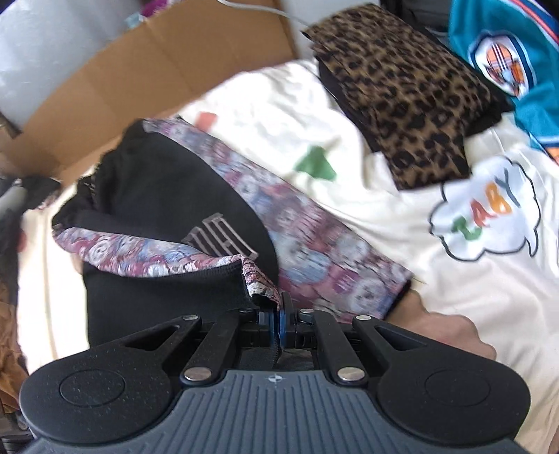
the surface at (440, 125) camera depth: 242 mm
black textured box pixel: not in frame
pixel of the black garment: (166, 217)
cream sheet (x, y): (402, 217)
